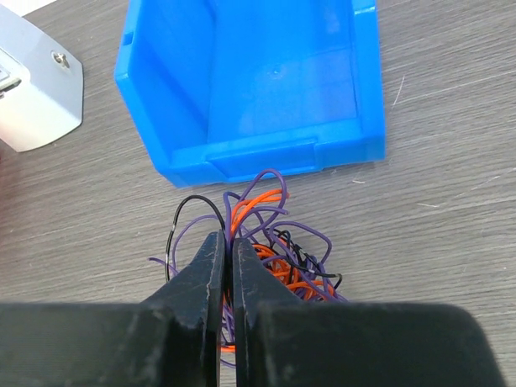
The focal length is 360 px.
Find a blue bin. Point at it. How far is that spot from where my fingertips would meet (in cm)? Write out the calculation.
Where the fingertips would meet: at (228, 244), depth ≈ 14.9 cm
Blue bin: at (255, 84), depth ≈ 32.2 cm
Ahead = object depth − fingertip depth = 32.2 − 14.9 = 17.3 cm
Right of the fingertips ≈ 2.1 cm
Down from the fingertips ≈ -12.2 cm
Distance = √(ahead² + right² + down²) = √(17.3² + 2.1² + (-12.2)²) = 21.3 cm
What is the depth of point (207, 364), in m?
0.061
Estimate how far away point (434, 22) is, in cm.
28.6
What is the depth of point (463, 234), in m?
0.222
